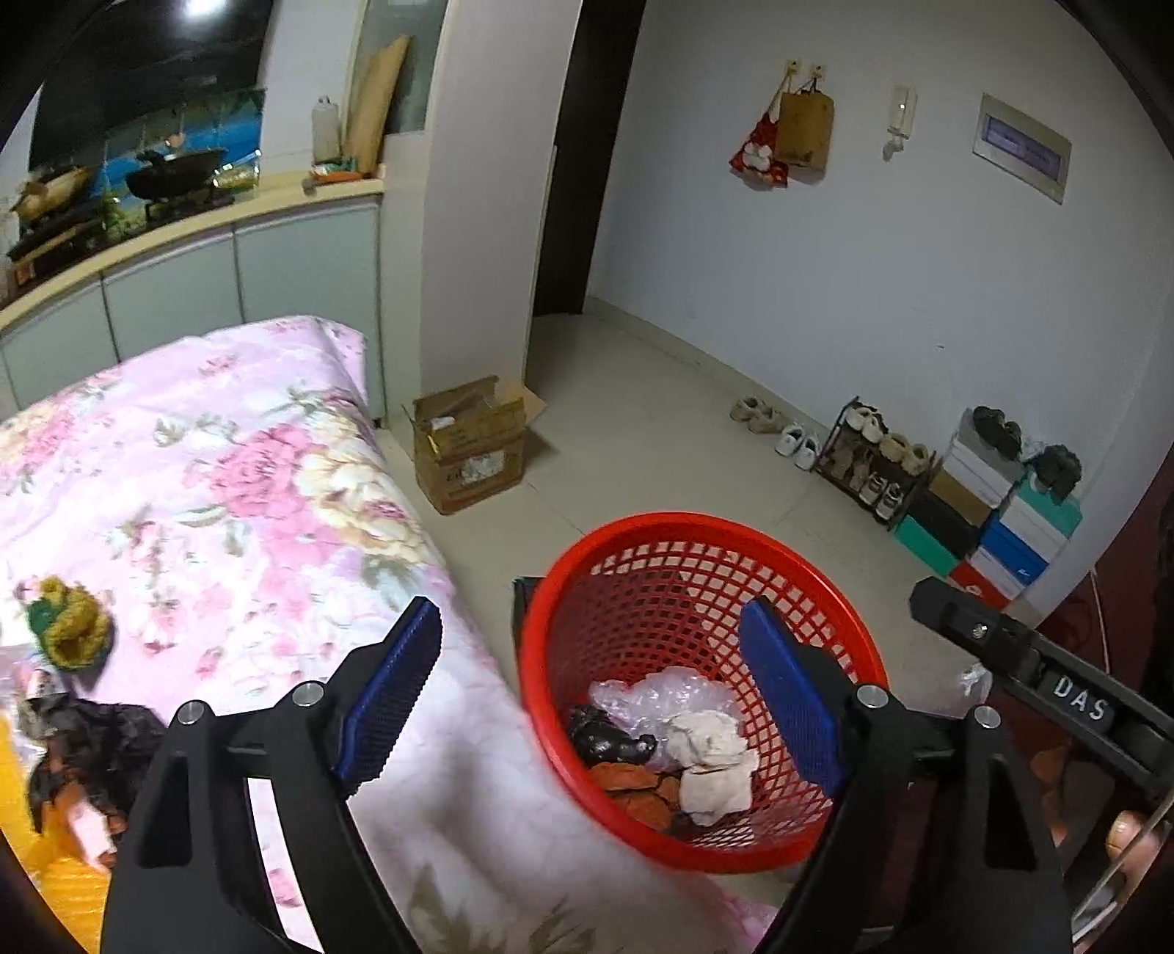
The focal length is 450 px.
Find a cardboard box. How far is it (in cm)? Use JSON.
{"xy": [470, 428], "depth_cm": 104.5}
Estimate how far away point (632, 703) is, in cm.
31.7
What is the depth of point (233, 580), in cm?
15.8
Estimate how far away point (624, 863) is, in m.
0.117
